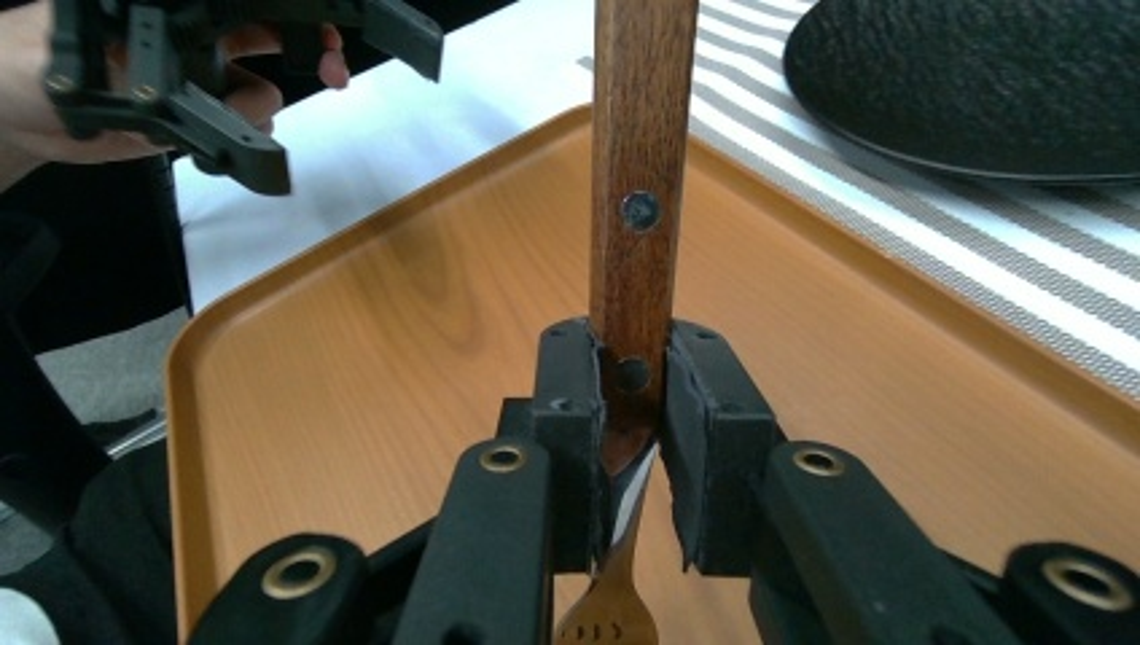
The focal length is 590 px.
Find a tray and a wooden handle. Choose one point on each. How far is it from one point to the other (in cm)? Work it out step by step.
Tray: at (345, 369), depth: about 25.3 cm
Wooden handle: at (646, 28), depth: about 7.4 cm
Gap across the image: about 12.1 cm
Depth gap = 25.3 - 7.4 = 17.9 cm
Straight-line distance = sqrt(gap across the image^2 + depth gap^2) = sqrt(12.1^2 + 17.9^2) = 21.6 cm
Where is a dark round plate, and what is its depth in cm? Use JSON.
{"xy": [982, 87], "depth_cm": 26.7}
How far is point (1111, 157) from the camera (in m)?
0.211
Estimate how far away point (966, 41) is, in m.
0.292
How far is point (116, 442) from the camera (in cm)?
121.2
